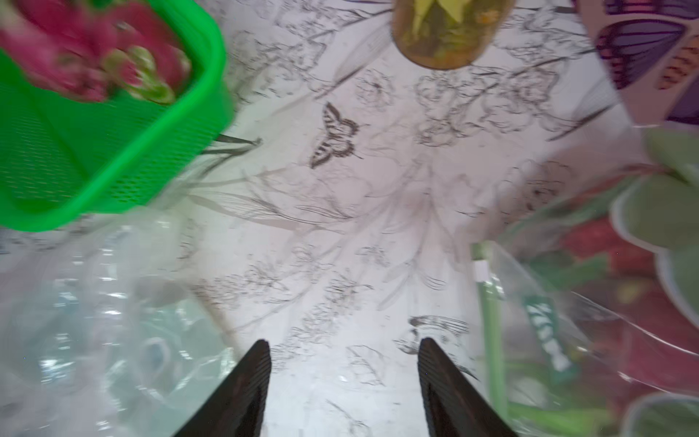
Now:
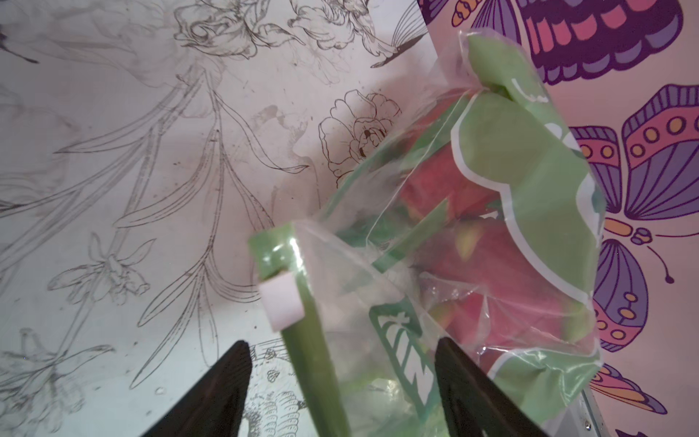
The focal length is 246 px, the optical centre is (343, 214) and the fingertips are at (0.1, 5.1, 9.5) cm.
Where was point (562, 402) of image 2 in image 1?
out of view
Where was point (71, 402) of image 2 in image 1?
[357, 305]
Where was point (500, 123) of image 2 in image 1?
[668, 200]
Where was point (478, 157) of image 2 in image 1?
[641, 225]
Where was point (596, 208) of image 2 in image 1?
out of view
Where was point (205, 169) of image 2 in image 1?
[421, 209]
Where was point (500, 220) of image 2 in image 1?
[654, 275]
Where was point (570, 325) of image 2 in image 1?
out of view
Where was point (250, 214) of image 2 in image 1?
[442, 238]
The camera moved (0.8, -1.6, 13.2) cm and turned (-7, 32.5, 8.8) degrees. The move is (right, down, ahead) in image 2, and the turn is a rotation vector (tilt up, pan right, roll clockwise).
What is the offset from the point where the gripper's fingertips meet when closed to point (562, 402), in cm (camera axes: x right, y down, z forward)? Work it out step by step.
Same point in image 1: out of view, so can't triangulate
Depth by eye ≈ 14.4 cm
Right of the camera ≈ 12.9 cm
Down from the camera ≈ 10.3 cm
From the fingertips = (right, down, depth) - fingertips = (12.9, 10.3, 14.4) - (0.1, 5.1, 9.5) = (12.8, 5.2, 4.9) cm
Would closing now pinch that exact spot? no
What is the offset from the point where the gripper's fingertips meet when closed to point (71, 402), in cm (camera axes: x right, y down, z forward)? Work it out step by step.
Same point in image 1: (357, 305)
Lens distortion: small
Corrected for the turn = (357, 305) rotated by (7, -32.5, -8.8) degrees = (222, 289)
Disparity in x = 222 - 71 = 151 px
Pixels from centre = 222 - 343 = -121 px
Depth = (focal length * move right - pixels from centre * move ahead) / disparity = (246 * 0.8 - (-121) * 13.2) / 151 = (196.8 - (-1597.2)) / 151 = 1794 / 151 = 11.9 cm
Right of the camera ≈ -13.2 cm
Down from the camera ≈ 8.5 cm
From the fingertips = (right, down, depth) - fingertips = (-13.2, 8.5, 11.9) - (0.1, 5.1, 9.5) = (-13.3, 3.4, 2.4) cm
Would closing now pinch that exact spot? no
